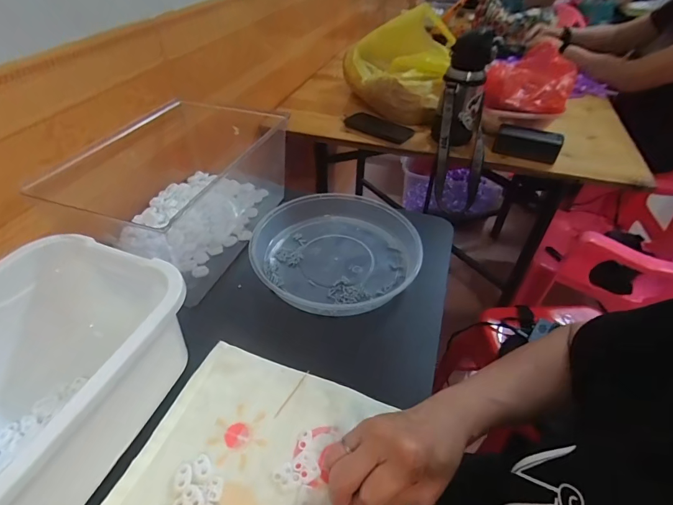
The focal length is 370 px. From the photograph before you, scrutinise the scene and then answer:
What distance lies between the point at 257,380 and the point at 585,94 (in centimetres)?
127.5

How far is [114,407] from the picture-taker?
34.8cm

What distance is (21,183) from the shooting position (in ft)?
1.411

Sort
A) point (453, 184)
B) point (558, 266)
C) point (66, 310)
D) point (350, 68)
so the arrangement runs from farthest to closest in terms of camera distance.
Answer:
1. point (453, 184)
2. point (558, 266)
3. point (350, 68)
4. point (66, 310)

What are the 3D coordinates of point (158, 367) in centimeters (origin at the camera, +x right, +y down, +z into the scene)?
(-18.1, 11.6, 37.7)

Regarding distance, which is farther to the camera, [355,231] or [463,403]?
[355,231]

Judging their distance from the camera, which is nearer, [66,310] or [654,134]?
[66,310]

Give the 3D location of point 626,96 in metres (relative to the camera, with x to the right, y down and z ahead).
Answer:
(0.914, -0.494, 1.173)

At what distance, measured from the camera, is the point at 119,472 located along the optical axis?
0.337m

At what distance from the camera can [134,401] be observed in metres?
0.359

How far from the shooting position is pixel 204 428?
1.175ft

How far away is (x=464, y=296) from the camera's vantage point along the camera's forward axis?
1536 millimetres

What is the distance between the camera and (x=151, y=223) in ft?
1.858

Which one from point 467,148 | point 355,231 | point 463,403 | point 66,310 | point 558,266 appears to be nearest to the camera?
point 463,403

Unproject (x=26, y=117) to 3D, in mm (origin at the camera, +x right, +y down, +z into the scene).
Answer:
(-353, -154, 422)

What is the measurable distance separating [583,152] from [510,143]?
0.753ft

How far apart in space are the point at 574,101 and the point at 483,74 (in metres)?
0.522

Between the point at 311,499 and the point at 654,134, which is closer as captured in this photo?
the point at 311,499

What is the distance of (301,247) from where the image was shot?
22.09 inches

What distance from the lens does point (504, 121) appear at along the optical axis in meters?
0.841

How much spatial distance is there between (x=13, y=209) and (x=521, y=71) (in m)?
1.016

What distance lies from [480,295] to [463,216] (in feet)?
1.343

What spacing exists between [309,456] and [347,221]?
0.362 m
